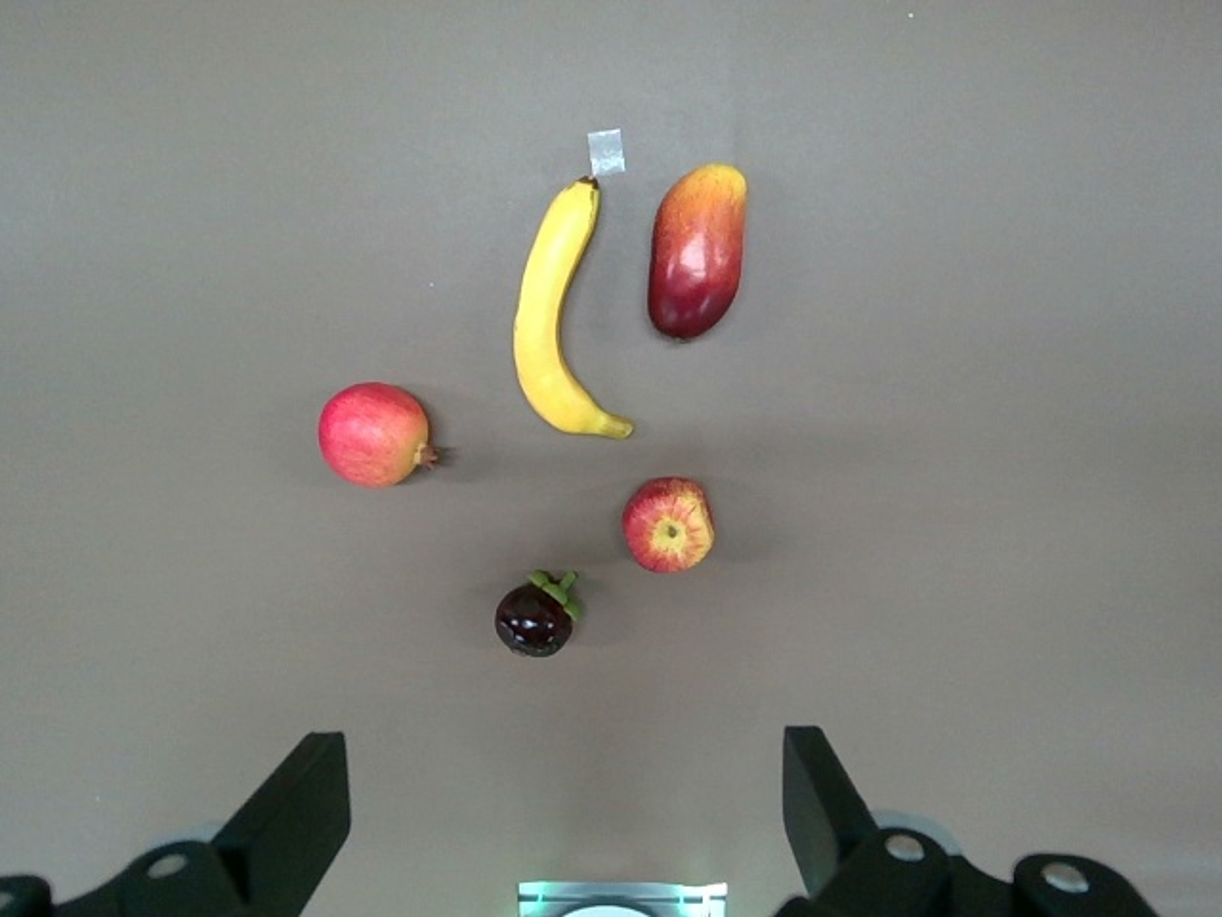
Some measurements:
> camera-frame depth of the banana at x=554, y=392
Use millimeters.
The camera is separated from the banana at x=554, y=392 by 545 millimeters.
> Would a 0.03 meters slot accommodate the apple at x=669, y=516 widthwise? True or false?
false
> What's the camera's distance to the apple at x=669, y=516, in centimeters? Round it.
The apple at x=669, y=516 has a depth from the camera of 54 centimeters.
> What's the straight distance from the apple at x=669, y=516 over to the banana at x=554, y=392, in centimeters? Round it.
The apple at x=669, y=516 and the banana at x=554, y=392 are 12 centimeters apart.
